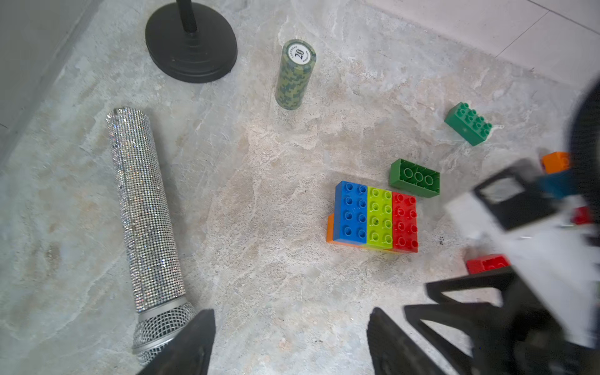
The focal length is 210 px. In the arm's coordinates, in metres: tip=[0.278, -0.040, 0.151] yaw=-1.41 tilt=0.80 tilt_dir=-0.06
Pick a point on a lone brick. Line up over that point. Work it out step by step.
Lone brick: at (467, 123)
Going straight down, the gripper lands at: (263, 288)
Gap right in the picture ≈ 0.308 m
Gap up in the picture ≈ 0.220 m
Picture right, in the arm's axes = (cos(yaw), sin(yaw)) = (cos(-1.41), sin(-1.41)) = (0.160, -0.987)
Picture up, in the arm's axes = (-sin(yaw), cos(yaw)) = (0.987, 0.160)
Move = gap right × picture right + gap up × picture up = 0.308 × (0.160, -0.987) + 0.220 × (0.987, 0.160) = (0.266, -0.269) m
Target = tip + move = (0.278, -0.040) + (0.266, -0.269) = (0.544, -0.309) m
Distance to move = √(0.266² + (-0.269)²) = 0.378 m
Lined up before moving (within 0.02 m)? 0.378 ≥ 0.02, so no
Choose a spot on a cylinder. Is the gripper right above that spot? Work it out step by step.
Cylinder: at (294, 76)
Going straight down, the gripper lands at: (263, 288)
Gap right in the picture ≈ 0.021 m
Gap up in the picture ≈ 0.214 m
Picture right, in the arm's axes = (cos(yaw), sin(yaw)) = (cos(-1.41), sin(-1.41)) = (0.160, -0.987)
Picture up, in the arm's axes = (-sin(yaw), cos(yaw)) = (0.987, 0.160)
Move = gap right × picture right + gap up × picture up = 0.021 × (0.160, -0.987) + 0.214 × (0.987, 0.160) = (0.215, 0.014) m
Target = tip + move = (0.278, -0.040) + (0.215, 0.014) = (0.493, -0.026) m
Distance to move = √(0.215² + 0.014²) = 0.215 m
Lined up (within 0.02 m)? 0.215 ≥ 0.02, so no
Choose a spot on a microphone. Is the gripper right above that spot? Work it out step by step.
Microphone: at (146, 207)
Going straight down, the gripper lands at: (263, 288)
Gap right in the picture ≈ -0.112 m
Gap up in the picture ≈ 0.068 m
Picture right, in the arm's axes = (cos(yaw), sin(yaw)) = (cos(-1.41), sin(-1.41)) = (0.160, -0.987)
Picture up, in the arm's axes = (-sin(yaw), cos(yaw)) = (0.987, 0.160)
Move = gap right × picture right + gap up × picture up = -0.112 × (0.160, -0.987) + 0.068 × (0.987, 0.160) = (0.049, 0.121) m
Target = tip + move = (0.278, -0.040) + (0.049, 0.121) = (0.327, 0.081) m
Distance to move = √(0.049² + 0.121²) = 0.131 m
Lined up (within 0.02 m)? 0.131 ≥ 0.02, so no
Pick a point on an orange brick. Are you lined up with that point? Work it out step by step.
Orange brick: at (330, 228)
Going straight down, the gripper lands at: (263, 288)
Gap right in the picture ≈ 0.076 m
Gap up in the picture ≈ 0.060 m
Picture right, in the arm's axes = (cos(yaw), sin(yaw)) = (cos(-1.41), sin(-1.41)) = (0.160, -0.987)
Picture up, in the arm's axes = (-sin(yaw), cos(yaw)) = (0.987, 0.160)
Move = gap right × picture right + gap up × picture up = 0.076 × (0.160, -0.987) + 0.060 × (0.987, 0.160) = (0.071, -0.065) m
Target = tip + move = (0.278, -0.040) + (0.071, -0.065) = (0.349, -0.105) m
Distance to move = √(0.071² + (-0.065)²) = 0.096 m
Lined up (within 0.02 m)? 0.096 ≥ 0.02, so no
